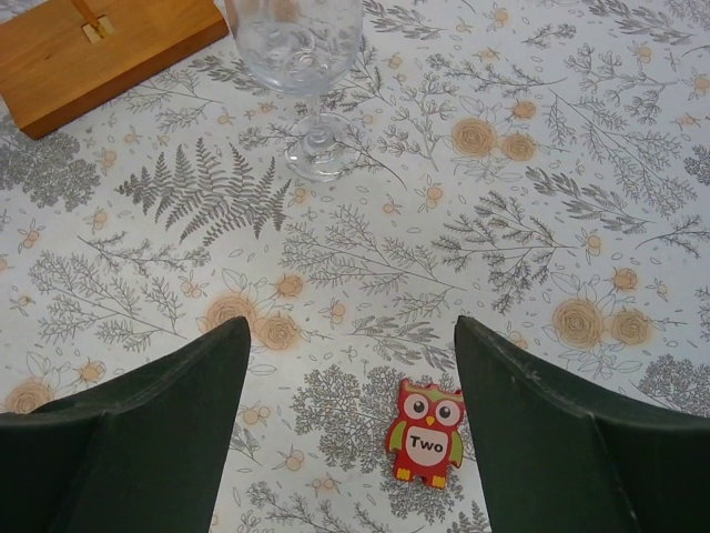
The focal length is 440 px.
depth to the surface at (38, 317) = 36.1cm
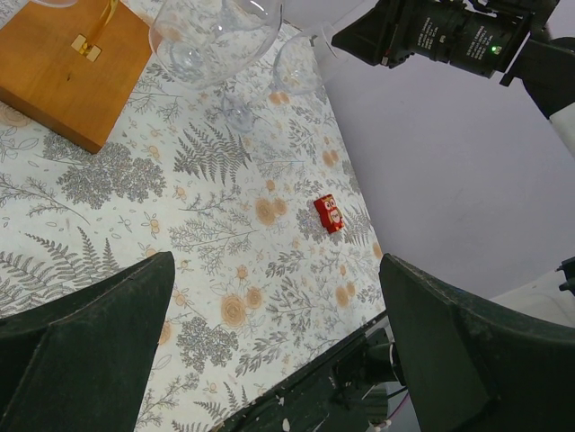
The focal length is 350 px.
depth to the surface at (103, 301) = 9.1cm
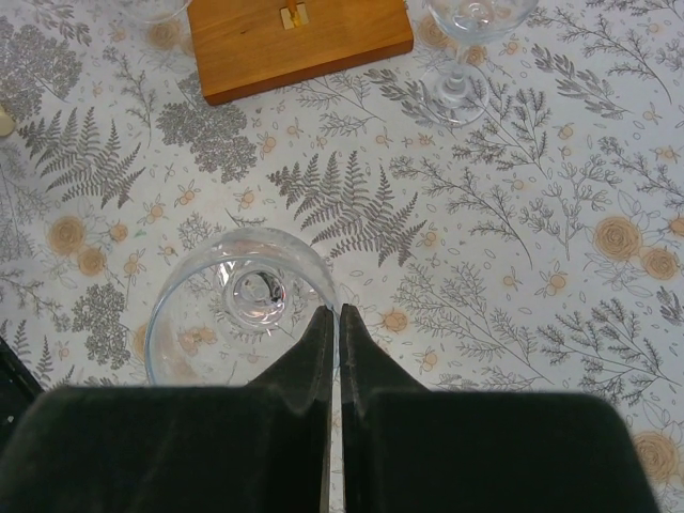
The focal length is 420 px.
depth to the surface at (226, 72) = 41.0cm
